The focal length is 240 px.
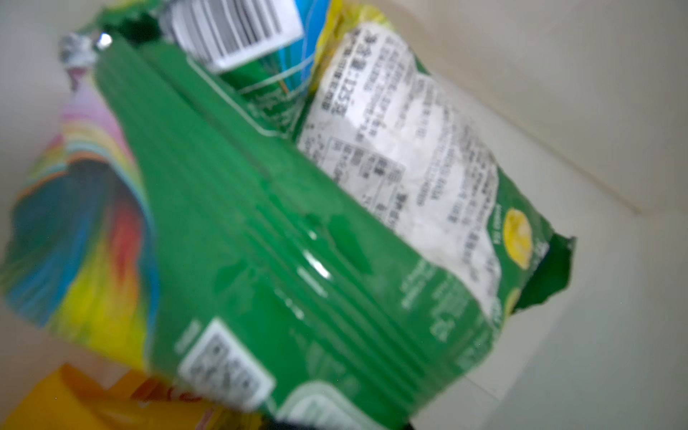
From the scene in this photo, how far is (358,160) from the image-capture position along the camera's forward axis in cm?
5.6

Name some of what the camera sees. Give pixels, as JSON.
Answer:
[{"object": "green packet", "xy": [298, 230]}]

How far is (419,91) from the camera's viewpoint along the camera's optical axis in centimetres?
6.1

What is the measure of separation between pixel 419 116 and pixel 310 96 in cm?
2.7

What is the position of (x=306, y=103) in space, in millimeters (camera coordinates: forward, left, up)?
(60, 8, 26)

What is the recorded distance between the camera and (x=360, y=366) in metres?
0.051

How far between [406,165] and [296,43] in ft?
0.116

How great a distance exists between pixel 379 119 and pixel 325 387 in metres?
0.056

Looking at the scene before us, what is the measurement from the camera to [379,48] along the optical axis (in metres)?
0.059

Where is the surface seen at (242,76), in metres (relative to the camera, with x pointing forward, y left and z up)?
(0.055, 0.021, 0.029)

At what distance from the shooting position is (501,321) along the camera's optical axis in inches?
2.48

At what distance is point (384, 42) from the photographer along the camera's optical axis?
0.196ft

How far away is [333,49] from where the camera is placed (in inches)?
2.30

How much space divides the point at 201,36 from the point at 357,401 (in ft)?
0.265

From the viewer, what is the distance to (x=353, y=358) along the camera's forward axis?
0.165 ft
